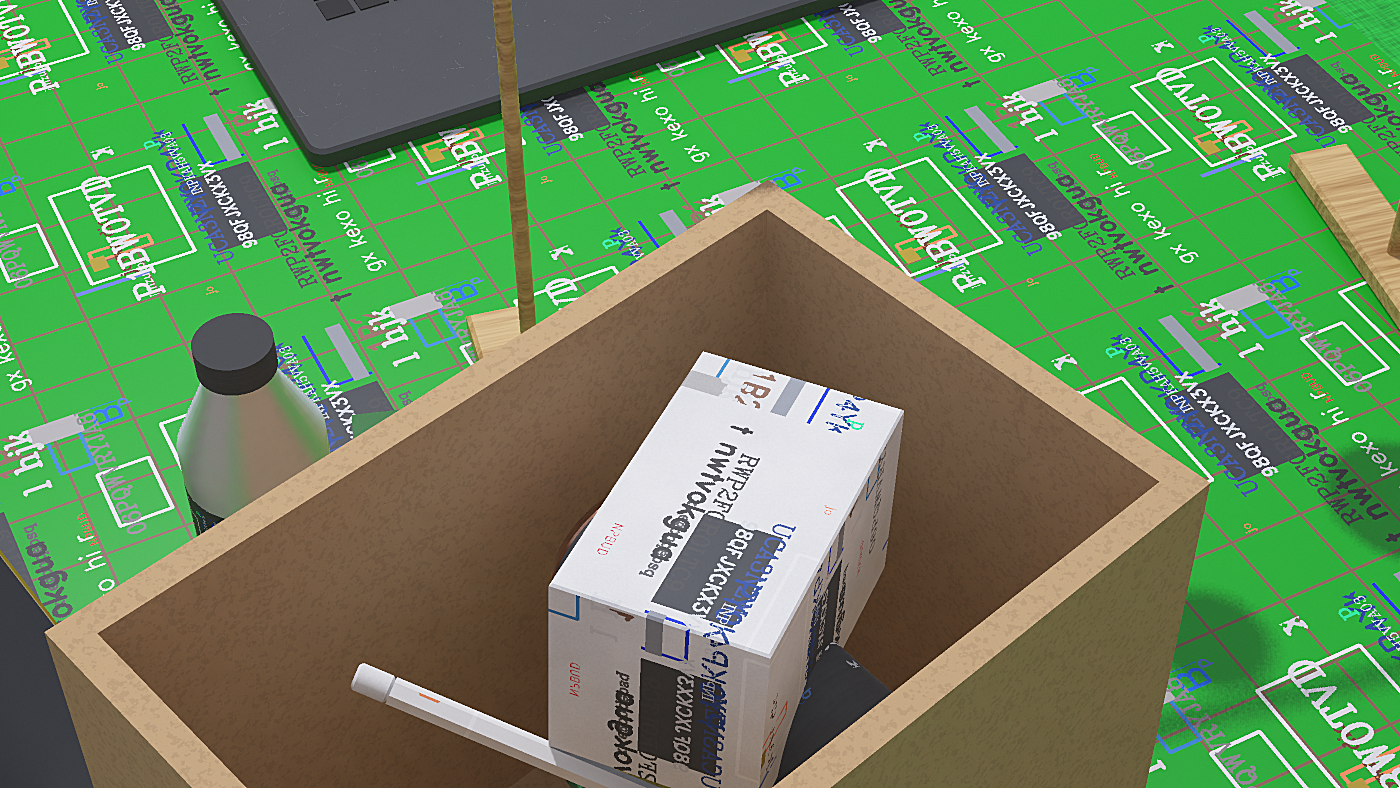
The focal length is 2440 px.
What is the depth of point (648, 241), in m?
1.174
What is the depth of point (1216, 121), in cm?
123.4
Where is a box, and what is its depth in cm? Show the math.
Location: (720, 576)
Edge pixels: (618, 769), (814, 384)
Size in the image = sqrt((814 - 618)**2 + (769 - 384)**2) = 432 px
True size ~ 14.1 cm
Depth = focal length * true size / size in the image = 2440 * 14.1 / 432 = 79.6 cm
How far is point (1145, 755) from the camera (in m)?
0.864
